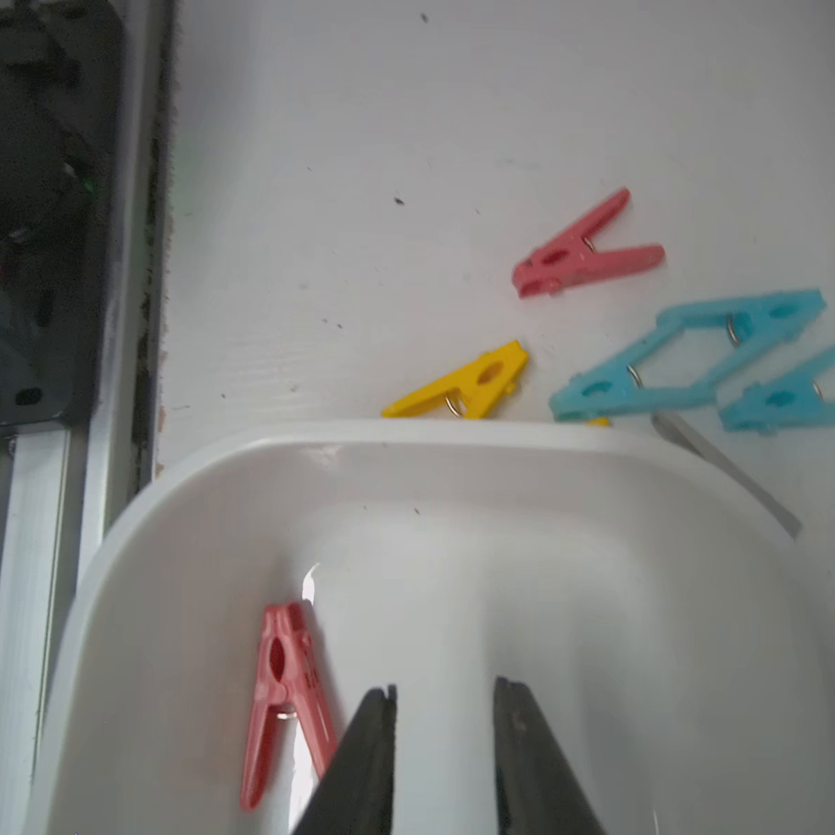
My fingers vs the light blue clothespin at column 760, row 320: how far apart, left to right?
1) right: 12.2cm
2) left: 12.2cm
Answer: 1
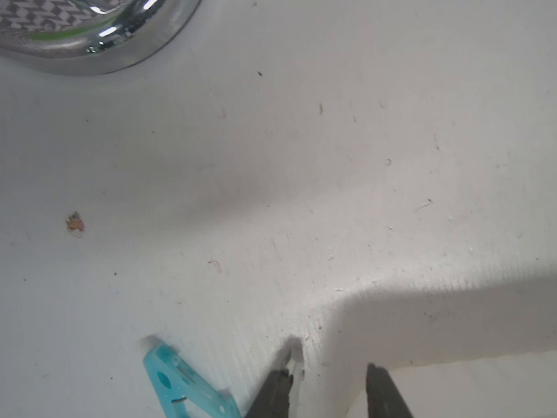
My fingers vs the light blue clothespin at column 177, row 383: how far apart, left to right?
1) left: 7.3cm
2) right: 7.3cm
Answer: 1
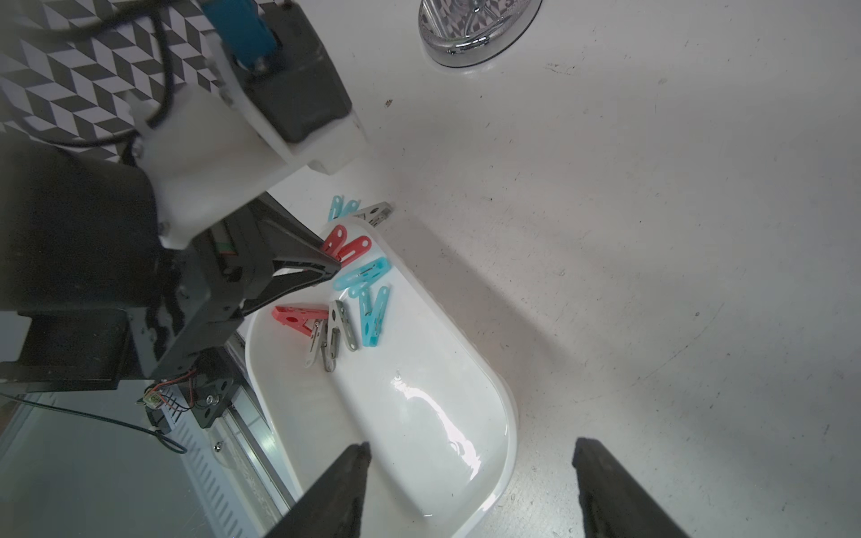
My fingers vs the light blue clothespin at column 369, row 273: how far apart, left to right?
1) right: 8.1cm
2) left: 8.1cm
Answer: 2
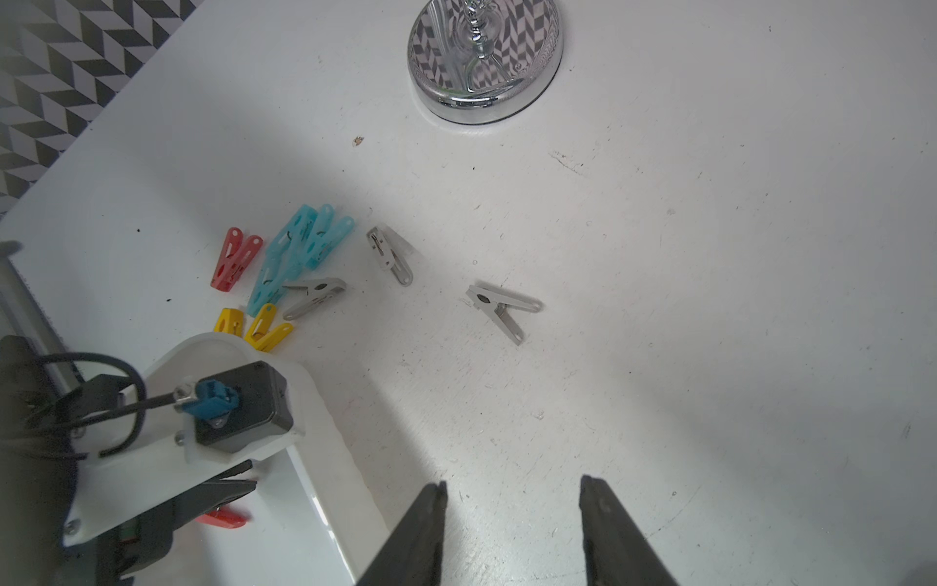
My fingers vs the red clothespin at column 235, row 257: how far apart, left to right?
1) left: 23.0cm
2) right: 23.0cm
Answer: 1
